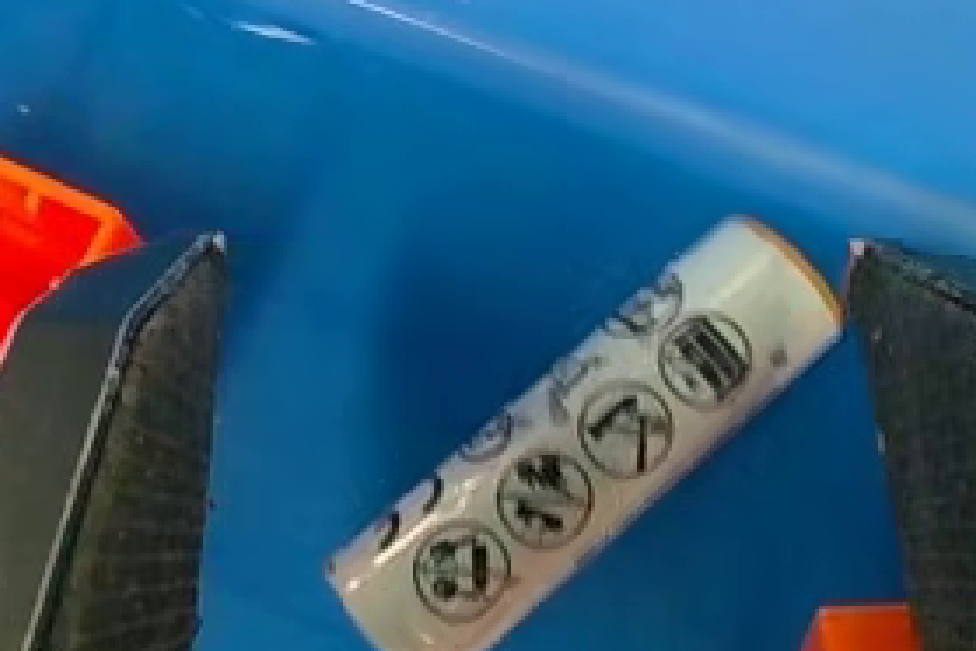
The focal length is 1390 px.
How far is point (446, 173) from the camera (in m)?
0.143
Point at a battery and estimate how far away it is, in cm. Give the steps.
Pixel: (736, 320)
Opposite edges: (370, 640), (799, 259)
Span in pixels = √((799 - 370)² + (640 - 259)²) = 574 px
Physical span ≈ 5.3 cm
Depth = focal length · physical span / span in pixels = 1390 · 5.3 / 574 = 12.8 cm
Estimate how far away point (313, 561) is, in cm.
13.0
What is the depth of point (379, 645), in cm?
12.4
